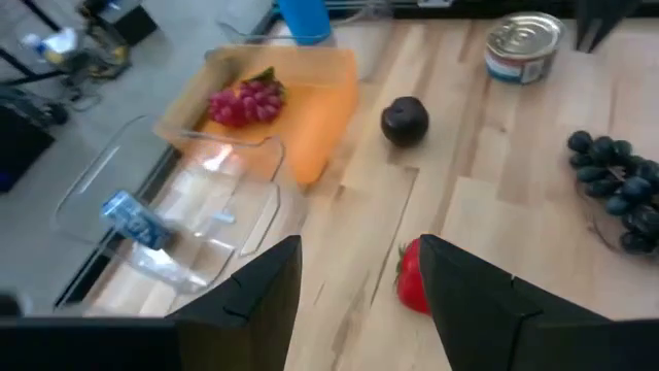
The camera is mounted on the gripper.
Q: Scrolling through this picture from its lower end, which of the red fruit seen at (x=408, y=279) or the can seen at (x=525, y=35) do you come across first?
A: The red fruit
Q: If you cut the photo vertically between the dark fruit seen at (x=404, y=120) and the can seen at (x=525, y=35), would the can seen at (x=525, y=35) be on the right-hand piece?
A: Yes
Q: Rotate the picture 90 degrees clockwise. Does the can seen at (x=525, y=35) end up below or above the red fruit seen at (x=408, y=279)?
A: Below
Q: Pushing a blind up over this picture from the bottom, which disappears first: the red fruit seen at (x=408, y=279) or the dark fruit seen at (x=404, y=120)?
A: The red fruit
